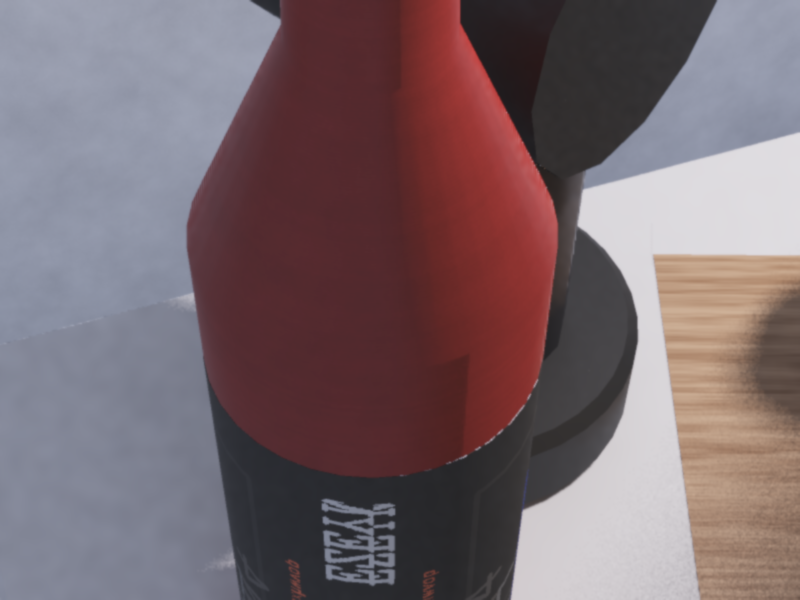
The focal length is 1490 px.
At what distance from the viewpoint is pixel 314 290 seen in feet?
0.902

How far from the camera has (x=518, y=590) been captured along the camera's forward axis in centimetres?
46.0

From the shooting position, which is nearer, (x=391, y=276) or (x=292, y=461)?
(x=391, y=276)

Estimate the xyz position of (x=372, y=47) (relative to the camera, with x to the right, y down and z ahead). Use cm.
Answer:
(-0.5, -4.2, 24.9)

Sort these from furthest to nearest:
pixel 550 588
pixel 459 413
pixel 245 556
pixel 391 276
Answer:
pixel 550 588 > pixel 245 556 > pixel 459 413 > pixel 391 276

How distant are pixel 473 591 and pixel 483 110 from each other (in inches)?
5.50

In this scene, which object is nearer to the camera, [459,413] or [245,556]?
[459,413]

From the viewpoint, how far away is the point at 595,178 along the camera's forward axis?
3.659 ft

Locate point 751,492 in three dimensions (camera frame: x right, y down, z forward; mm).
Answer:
(114, 62, 483)

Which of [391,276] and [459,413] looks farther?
[459,413]

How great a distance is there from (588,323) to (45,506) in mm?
185

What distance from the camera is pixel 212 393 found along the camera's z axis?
1.067 feet

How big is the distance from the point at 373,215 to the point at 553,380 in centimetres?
21.3

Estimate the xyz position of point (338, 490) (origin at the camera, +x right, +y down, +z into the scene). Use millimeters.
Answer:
(-13, 40, 314)

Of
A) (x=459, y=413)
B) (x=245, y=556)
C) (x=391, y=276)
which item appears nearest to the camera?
(x=391, y=276)

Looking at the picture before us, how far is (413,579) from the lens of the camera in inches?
13.54

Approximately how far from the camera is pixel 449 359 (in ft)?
0.929

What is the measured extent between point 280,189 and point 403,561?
0.106m

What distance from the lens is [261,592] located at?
37.1 cm

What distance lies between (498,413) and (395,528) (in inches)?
1.46

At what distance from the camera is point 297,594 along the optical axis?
0.356 m

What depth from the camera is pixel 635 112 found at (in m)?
0.382

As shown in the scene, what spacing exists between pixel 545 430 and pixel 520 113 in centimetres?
14.8
